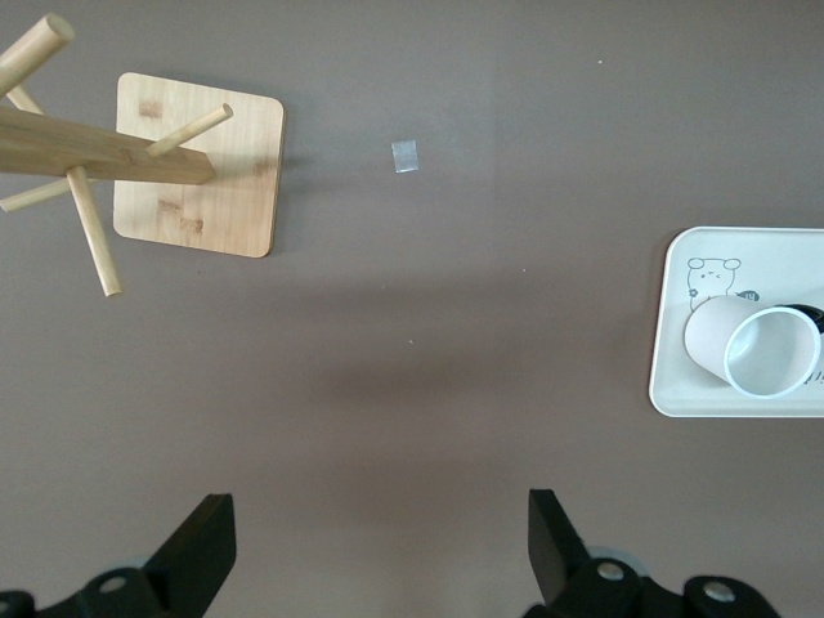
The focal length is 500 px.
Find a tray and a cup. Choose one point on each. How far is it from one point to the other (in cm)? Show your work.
Tray: pixel (767, 264), depth ≈ 54.8 cm
Cup: pixel (762, 348), depth ≈ 55.9 cm
Difference in the image plane ≈ 9.4 cm
Depth difference = 55.9 − 54.8 = 1.1 cm
Straight-line distance = √(difference in the image plane² + depth difference²) = √(9.4² + 1.1²) = 9.5 cm
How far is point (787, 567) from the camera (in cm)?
63.6
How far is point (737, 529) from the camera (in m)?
0.62
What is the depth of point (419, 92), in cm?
49.7
